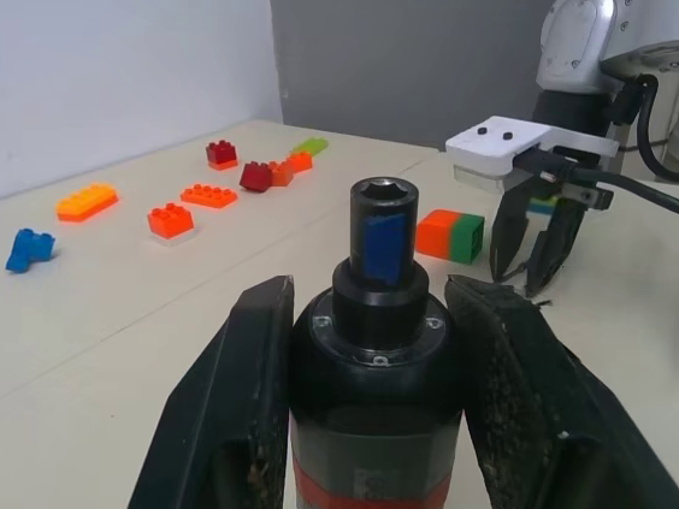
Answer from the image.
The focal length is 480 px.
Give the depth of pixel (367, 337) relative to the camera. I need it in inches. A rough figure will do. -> About 3 inches from the camera.
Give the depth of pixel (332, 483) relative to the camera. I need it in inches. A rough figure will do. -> About 3 inches from the camera.
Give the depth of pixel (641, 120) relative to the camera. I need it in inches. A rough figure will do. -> About 11 inches from the camera.
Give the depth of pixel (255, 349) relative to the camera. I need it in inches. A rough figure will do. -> About 3 inches from the camera.
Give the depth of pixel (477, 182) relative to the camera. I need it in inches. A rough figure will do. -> About 11 inches from the camera.
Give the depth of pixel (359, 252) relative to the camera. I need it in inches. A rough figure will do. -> About 3 inches from the camera.
